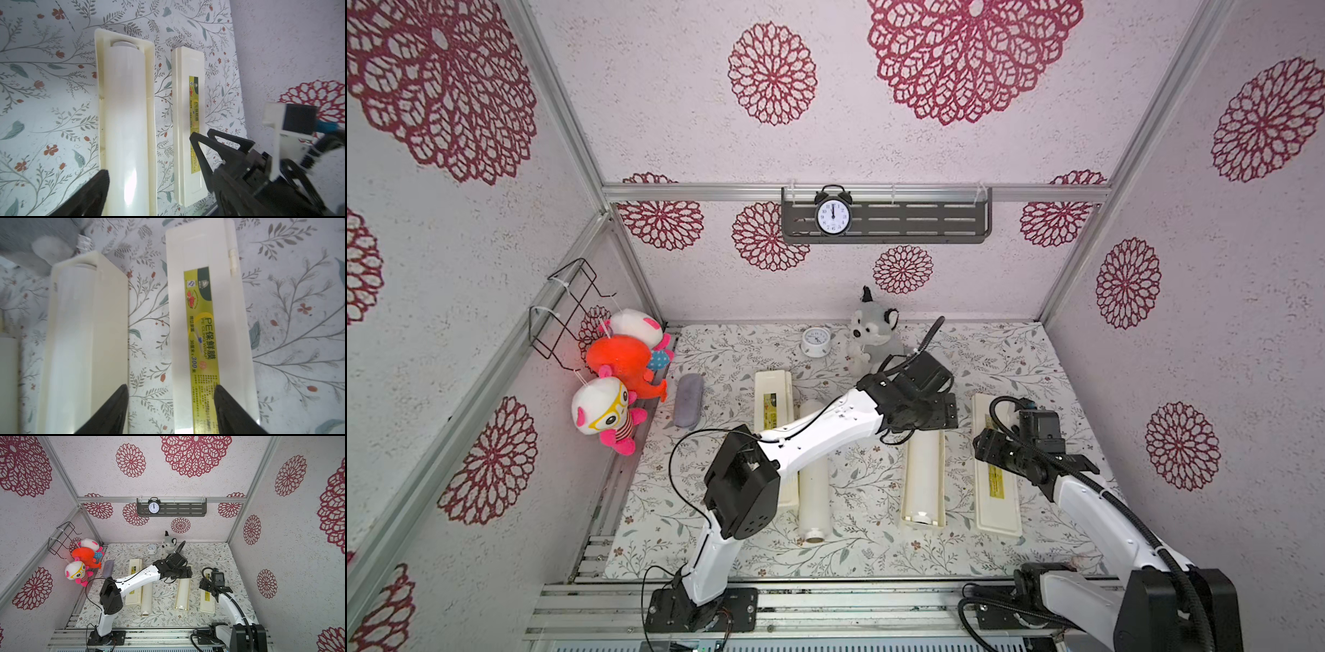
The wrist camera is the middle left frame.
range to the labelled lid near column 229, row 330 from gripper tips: 8.3 cm
